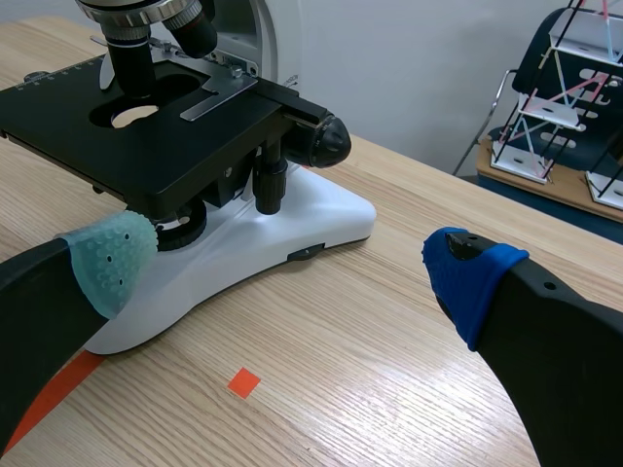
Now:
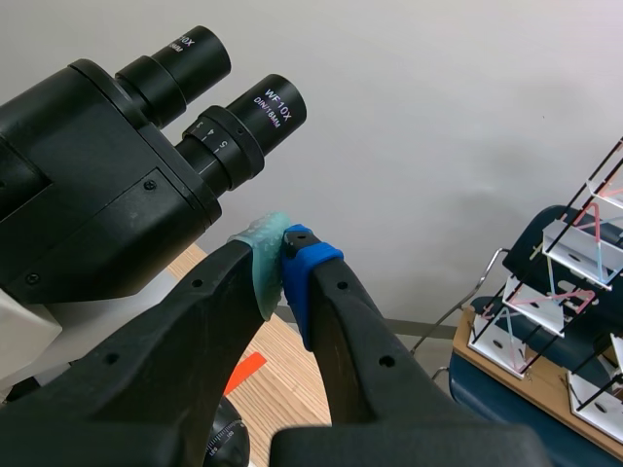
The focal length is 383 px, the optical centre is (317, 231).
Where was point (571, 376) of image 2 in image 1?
[590, 174]
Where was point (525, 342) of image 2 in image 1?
[543, 156]
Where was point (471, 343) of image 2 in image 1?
[494, 163]
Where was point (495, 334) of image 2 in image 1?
[515, 153]
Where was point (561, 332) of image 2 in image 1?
[576, 125]
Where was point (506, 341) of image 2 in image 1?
[526, 156]
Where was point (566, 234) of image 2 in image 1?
[573, 21]
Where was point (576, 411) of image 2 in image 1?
[597, 198]
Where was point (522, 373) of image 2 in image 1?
[544, 177]
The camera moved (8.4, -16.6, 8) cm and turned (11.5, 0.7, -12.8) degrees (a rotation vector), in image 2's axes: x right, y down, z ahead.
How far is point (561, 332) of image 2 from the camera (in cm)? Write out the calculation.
Match in image 1: (576, 125)
Lens distortion: small
With the camera's turn undone = (576, 125) rotated by (-11.5, -0.7, 12.8) degrees = (572, 261)
Parallax in y = 261 - 332 = -71 px
Pixels from centre = 261 - 231 = 30 px
Depth = (focal length * move down - pixels from centre * move ahead) / parallax = (383 * (-16.6) - 30 * 8) / (-71) = (-6357.8 - 240) / (-71) = -6597.8 / (-71) = 92.9 cm
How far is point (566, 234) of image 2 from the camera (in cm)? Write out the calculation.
Match in image 1: (573, 21)
Lens distortion: small
With the camera's turn undone = (573, 21) rotated by (-11.5, -0.7, 12.8) degrees = (578, 167)
Parallax in y = 167 - 234 = -67 px
Pixels from centre = 167 - 231 = -64 px
Depth = (focal length * move down - pixels from centre * move ahead) / parallax = (383 * (-16.6) - (-64) * 8) / (-67) = (-6357.8 - (-512)) / (-67) = -5845.8 / (-67) = 87.3 cm
